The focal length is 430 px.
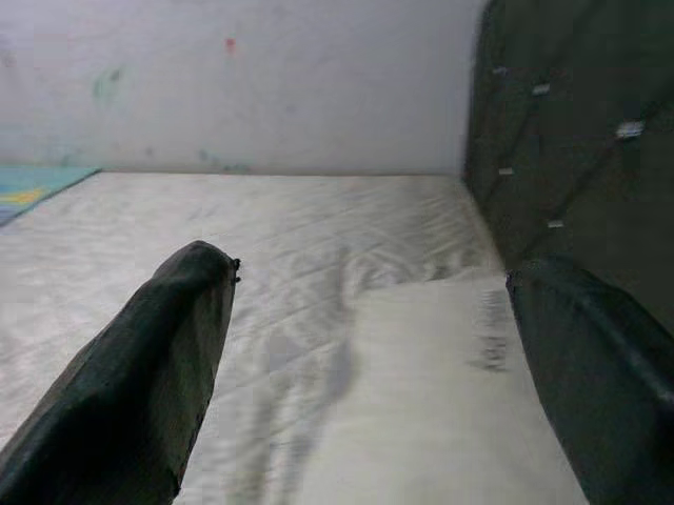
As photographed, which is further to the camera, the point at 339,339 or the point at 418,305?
the point at 339,339

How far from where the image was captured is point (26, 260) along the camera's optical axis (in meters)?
1.00

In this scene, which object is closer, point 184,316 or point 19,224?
point 184,316

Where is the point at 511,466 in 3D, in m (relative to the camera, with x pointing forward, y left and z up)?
(0.356, -0.143, -0.181)

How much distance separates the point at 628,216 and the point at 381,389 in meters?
0.33

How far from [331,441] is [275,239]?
67.8 cm

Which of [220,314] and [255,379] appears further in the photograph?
[255,379]

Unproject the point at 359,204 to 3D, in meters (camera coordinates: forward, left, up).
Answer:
(1.200, -0.060, 0.119)

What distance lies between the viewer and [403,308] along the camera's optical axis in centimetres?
56.0

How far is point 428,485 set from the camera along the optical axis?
13.16 inches

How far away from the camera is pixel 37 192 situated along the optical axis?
1.35m

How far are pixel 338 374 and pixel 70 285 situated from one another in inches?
27.07

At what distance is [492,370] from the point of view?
0.44 m

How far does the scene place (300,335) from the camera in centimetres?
74.8

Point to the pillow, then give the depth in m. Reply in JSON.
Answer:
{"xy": [431, 388], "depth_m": 0.412}

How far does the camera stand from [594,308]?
0.242 feet

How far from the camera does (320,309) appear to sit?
0.81 meters

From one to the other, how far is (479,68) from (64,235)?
1162mm
